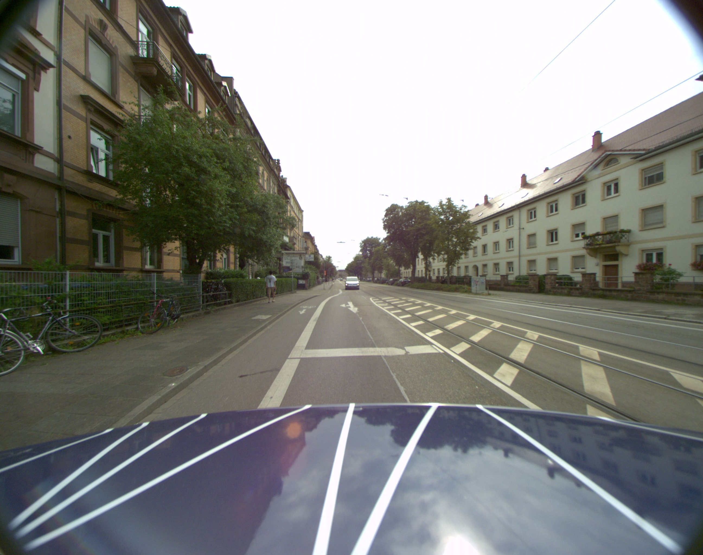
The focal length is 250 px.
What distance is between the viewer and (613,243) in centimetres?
1947

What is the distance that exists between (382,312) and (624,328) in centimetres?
811

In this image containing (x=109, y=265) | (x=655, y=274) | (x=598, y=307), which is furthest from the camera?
(x=655, y=274)

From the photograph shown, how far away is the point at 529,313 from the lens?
11.1m

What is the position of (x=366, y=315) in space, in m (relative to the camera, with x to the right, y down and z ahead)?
(0.60, 1.52, 10.80)

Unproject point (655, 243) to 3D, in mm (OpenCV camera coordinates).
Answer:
(21353, -2595, 17440)

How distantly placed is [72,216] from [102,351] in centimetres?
731

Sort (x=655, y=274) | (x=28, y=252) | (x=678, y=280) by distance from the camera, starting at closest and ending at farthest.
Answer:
(x=28, y=252), (x=655, y=274), (x=678, y=280)

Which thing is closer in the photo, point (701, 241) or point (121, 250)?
point (121, 250)

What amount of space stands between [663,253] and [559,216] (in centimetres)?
917

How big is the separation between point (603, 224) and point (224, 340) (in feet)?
95.4

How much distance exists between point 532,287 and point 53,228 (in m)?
28.2

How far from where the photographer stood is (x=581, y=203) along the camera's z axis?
22843 millimetres

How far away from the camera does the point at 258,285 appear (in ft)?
45.7

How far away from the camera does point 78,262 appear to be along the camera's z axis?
9165 millimetres

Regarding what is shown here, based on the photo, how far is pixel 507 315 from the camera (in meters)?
10.9

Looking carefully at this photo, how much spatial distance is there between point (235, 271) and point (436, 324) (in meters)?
17.3

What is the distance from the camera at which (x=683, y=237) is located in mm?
16000

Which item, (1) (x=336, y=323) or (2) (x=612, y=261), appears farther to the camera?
(2) (x=612, y=261)

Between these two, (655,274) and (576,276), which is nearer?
(655,274)

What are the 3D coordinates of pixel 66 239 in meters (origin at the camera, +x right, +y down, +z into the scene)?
(-10.20, -1.46, 8.79)

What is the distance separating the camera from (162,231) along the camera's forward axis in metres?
8.07

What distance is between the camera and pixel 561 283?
21.2 m
